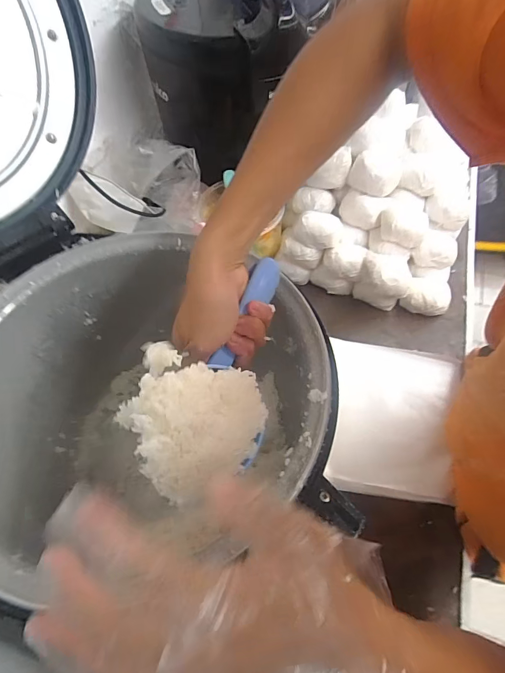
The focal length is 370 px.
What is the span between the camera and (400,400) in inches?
25.65

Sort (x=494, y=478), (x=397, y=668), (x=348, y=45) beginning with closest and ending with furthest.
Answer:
(x=397, y=668) < (x=348, y=45) < (x=494, y=478)

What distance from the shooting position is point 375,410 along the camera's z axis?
646 millimetres

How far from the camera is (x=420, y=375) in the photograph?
2.188 feet

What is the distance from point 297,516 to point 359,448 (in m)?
0.439

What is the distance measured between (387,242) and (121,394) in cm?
55.6

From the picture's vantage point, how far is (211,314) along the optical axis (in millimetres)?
297

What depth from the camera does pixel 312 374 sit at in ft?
1.093

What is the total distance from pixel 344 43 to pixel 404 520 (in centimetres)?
59.3

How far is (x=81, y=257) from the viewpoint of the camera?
423 millimetres

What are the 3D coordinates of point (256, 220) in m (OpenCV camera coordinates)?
(0.003, -0.097, 0.310)

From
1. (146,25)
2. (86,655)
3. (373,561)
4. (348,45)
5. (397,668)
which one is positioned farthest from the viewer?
(146,25)

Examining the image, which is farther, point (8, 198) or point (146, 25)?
point (146, 25)

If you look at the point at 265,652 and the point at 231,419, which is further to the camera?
the point at 231,419

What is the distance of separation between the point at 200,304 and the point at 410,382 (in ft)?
1.651

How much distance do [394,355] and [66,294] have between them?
0.551m

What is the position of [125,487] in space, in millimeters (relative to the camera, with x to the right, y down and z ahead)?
(-170, 202, 497)

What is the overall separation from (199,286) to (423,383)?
20.46 inches

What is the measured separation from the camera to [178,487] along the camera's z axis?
0.841 feet

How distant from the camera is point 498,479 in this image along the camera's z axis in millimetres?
381

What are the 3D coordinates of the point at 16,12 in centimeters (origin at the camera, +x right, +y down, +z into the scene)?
(-23.1, -31.7, 36.4)

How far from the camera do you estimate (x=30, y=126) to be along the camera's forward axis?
39.7 cm

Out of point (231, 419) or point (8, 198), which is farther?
point (8, 198)
